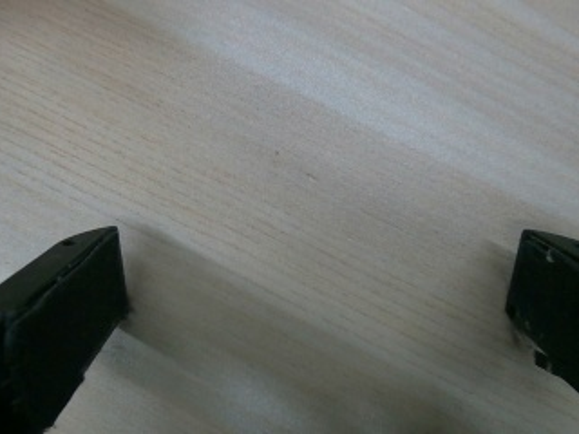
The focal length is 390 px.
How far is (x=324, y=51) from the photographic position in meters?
0.102

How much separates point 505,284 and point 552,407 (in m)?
0.031

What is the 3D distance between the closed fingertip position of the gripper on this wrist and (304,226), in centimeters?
1.5

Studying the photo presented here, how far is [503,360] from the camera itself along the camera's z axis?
0.097m

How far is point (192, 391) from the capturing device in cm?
9.5

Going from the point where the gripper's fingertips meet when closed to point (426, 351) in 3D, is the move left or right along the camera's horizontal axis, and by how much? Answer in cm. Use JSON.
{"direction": "right", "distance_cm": 2.7}

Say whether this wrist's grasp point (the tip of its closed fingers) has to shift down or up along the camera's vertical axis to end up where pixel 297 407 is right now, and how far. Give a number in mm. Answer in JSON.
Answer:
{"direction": "down", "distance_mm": 40}

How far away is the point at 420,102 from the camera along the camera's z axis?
102mm

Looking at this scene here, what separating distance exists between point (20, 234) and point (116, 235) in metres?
0.037

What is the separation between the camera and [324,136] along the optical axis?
10.1 cm

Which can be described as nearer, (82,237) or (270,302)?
(82,237)

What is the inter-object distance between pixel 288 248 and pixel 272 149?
0.084ft

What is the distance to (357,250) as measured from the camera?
0.098 meters

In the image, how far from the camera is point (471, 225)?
0.099 meters

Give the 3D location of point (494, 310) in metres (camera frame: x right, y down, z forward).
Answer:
(0.051, 0.023, 0.098)

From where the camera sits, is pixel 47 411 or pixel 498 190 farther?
pixel 498 190

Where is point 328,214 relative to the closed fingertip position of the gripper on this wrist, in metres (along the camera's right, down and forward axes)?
(0.004, -0.007, -0.014)

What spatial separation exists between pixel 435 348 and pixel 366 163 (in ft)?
0.159

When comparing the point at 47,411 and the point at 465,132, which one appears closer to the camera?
the point at 47,411

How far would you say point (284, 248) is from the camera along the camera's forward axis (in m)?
0.098

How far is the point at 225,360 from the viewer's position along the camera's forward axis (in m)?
0.095

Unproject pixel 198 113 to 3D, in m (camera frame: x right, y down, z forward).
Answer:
(-0.023, -0.027, 0.100)

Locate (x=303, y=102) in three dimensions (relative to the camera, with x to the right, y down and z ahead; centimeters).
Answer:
(0.3, -3.0, 10.1)

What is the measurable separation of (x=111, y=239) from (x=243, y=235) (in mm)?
32

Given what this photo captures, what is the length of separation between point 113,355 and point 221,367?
0.088ft
